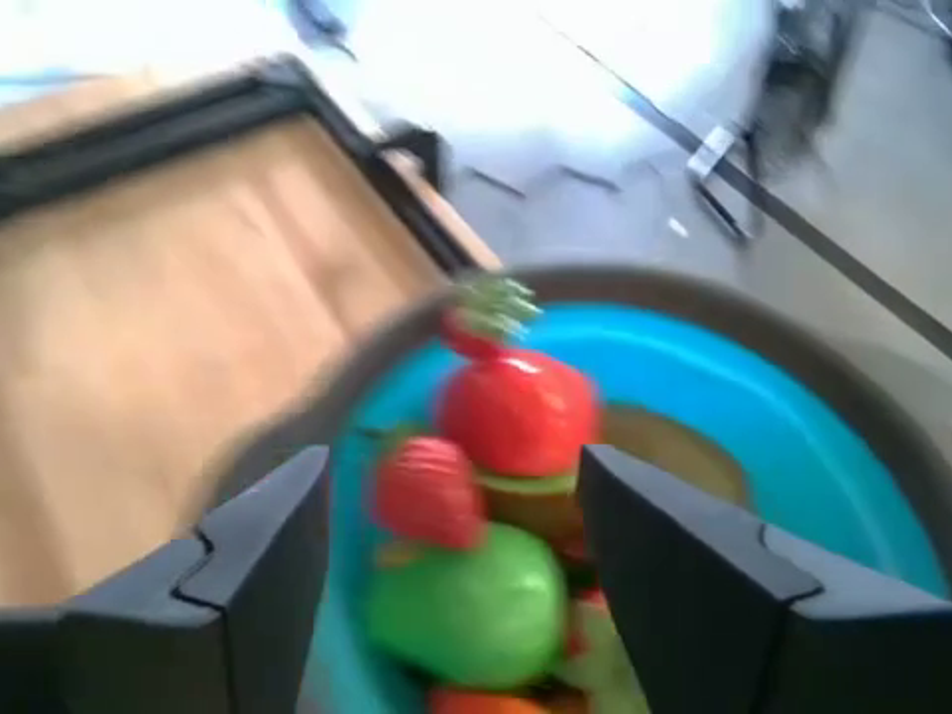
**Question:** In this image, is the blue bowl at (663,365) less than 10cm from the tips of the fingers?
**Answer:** no

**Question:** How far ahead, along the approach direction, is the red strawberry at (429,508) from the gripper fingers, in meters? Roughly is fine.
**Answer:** approx. 0.06m

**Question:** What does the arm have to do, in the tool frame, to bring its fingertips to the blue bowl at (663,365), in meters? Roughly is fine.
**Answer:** right: 0.08m / down: 0.03m / forward: 0.13m

